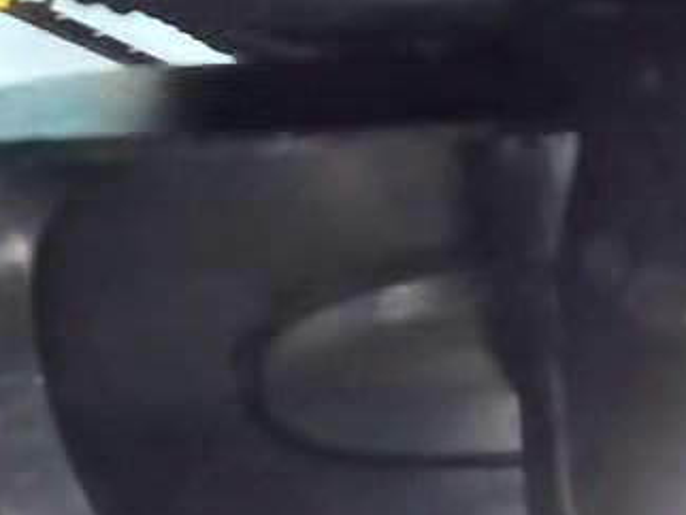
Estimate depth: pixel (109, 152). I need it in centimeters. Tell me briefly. 8.5 cm, roughly.
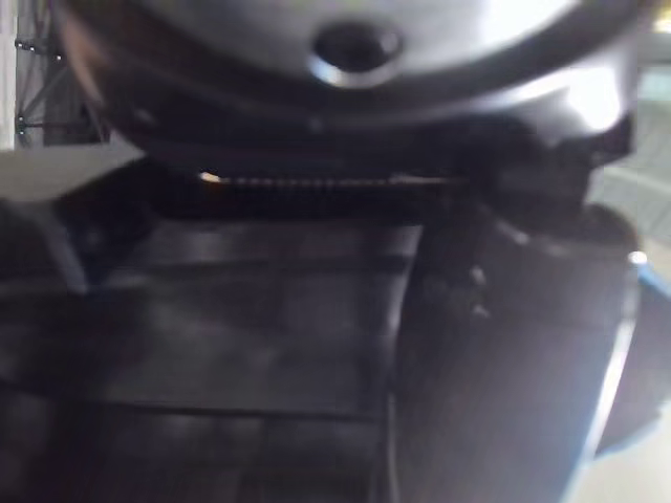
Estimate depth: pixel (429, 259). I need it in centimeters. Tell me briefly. 6.8 cm, roughly.
